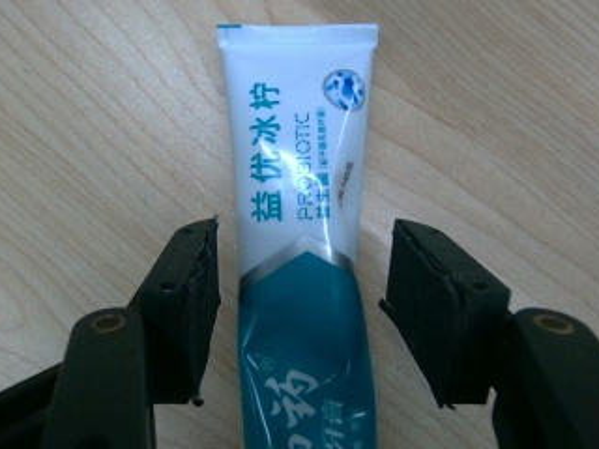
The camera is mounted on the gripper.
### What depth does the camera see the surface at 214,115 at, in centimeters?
Somewhere near 12.5 centimeters.

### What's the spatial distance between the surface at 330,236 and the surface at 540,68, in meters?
Somewhere around 0.089 meters.

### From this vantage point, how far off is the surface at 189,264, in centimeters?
About 7.6 centimeters from the camera.

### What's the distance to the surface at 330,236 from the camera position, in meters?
The depth is 0.104 meters.

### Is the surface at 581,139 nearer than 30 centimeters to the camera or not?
Yes.

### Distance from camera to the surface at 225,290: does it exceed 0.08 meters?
Yes.

